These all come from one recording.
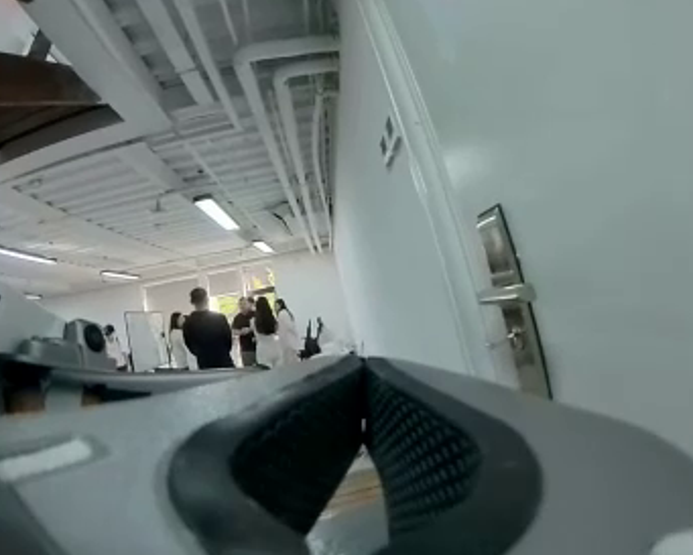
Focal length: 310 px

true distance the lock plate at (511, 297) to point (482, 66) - 332 millimetres
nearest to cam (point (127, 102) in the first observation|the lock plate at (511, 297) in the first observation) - The lock plate at (511, 297) in the first observation
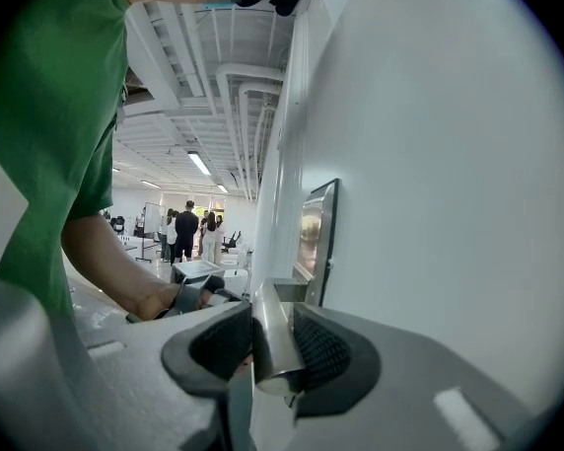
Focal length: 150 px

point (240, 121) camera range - 1372 millimetres
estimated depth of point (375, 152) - 135 millimetres
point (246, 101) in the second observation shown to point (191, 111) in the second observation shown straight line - 730 millimetres
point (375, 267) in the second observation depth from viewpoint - 128 millimetres
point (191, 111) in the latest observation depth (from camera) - 1228 millimetres
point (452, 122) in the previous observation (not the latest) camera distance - 446 millimetres
